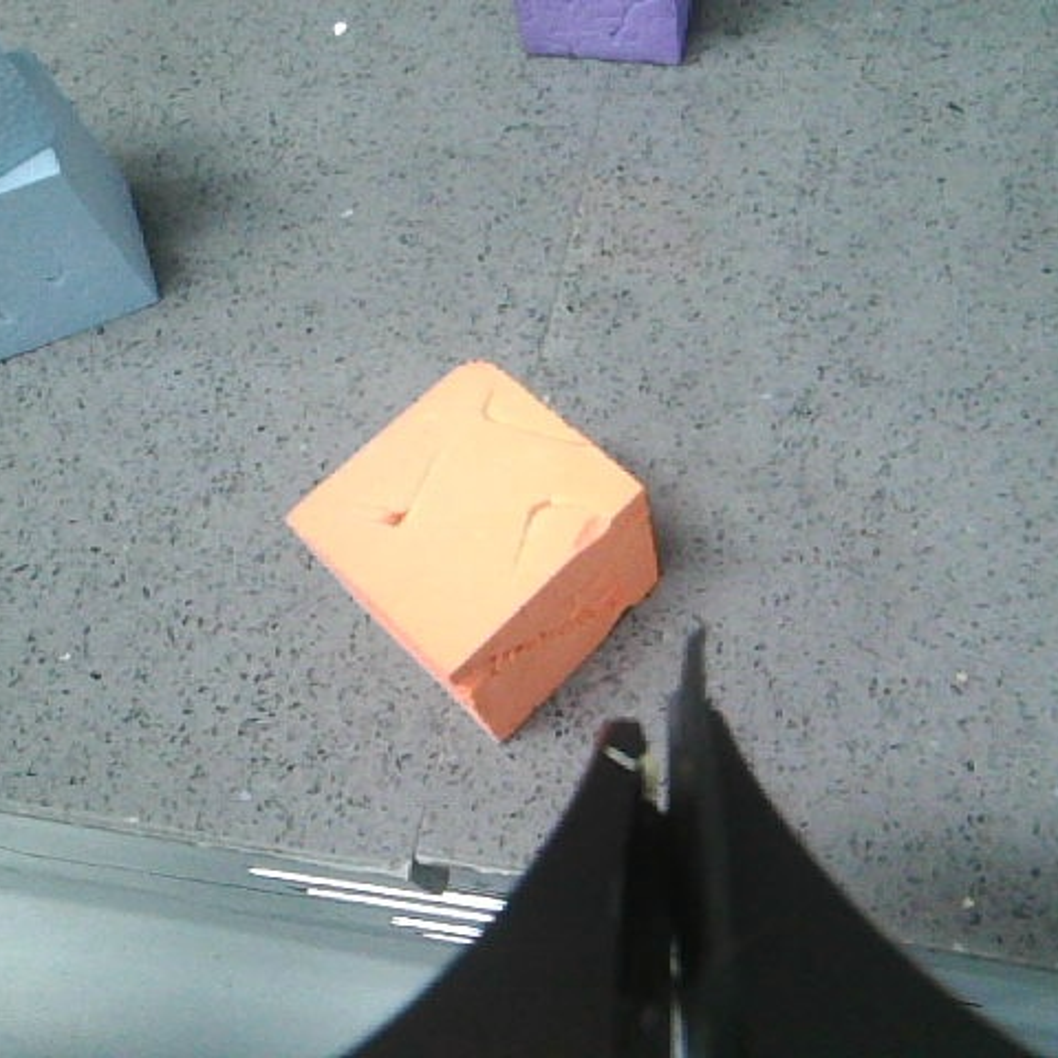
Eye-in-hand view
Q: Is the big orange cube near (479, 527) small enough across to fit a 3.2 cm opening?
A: no
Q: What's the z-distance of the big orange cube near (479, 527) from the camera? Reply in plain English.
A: About 25.2 cm.
